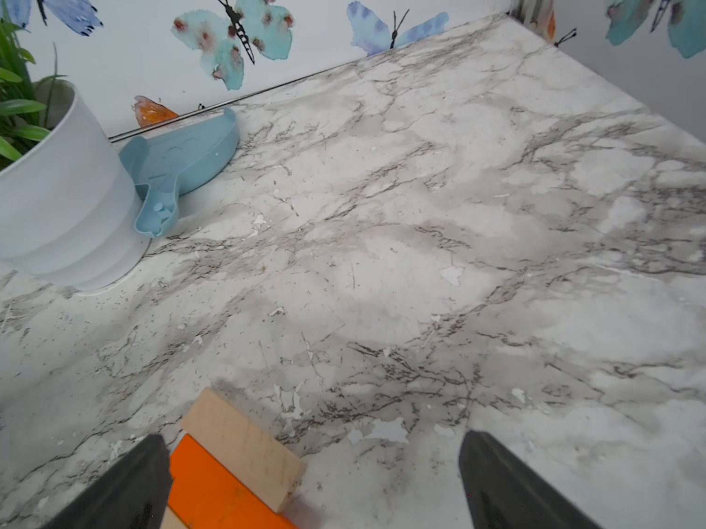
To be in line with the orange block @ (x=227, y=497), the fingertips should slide 4 cm left.
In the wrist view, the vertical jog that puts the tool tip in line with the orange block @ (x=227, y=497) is 8 cm down.
